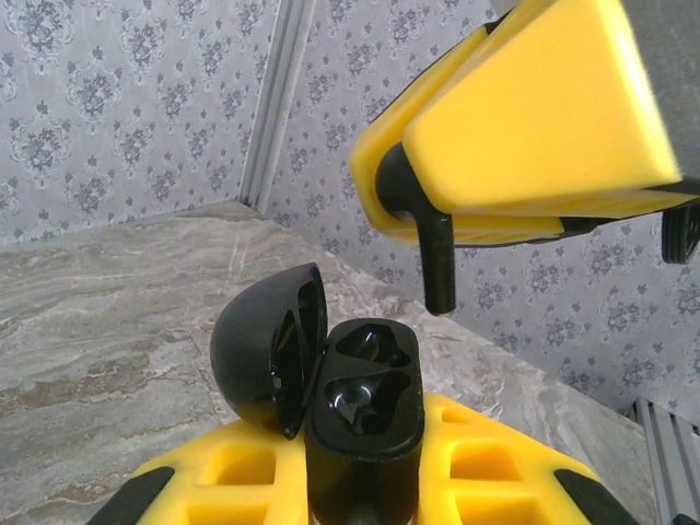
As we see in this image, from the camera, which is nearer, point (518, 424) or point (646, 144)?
point (646, 144)

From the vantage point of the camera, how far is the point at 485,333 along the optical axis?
70.7 cm

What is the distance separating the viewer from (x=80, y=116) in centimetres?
50.5

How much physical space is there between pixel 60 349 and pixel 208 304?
0.15m

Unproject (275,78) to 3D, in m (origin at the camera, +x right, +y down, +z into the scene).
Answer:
(-0.140, -0.322, 0.744)

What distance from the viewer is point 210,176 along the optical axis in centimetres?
73.9

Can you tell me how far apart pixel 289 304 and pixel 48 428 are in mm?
336

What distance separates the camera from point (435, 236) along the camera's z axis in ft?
0.24

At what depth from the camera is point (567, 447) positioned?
47.1 centimetres

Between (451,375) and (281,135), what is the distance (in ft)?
1.73

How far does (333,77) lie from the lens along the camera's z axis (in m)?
0.72

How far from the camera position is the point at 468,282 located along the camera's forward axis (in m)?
0.70

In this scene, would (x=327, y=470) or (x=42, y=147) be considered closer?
(x=327, y=470)

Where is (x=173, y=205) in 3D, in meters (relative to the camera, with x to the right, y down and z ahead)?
(-0.295, -0.094, 0.694)

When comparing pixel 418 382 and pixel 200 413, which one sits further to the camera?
pixel 200 413

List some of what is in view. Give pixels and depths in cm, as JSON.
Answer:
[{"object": "black charging case", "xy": [366, 410], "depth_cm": 7.9}]

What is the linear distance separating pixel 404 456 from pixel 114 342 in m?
0.41

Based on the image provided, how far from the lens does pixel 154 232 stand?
1.957ft
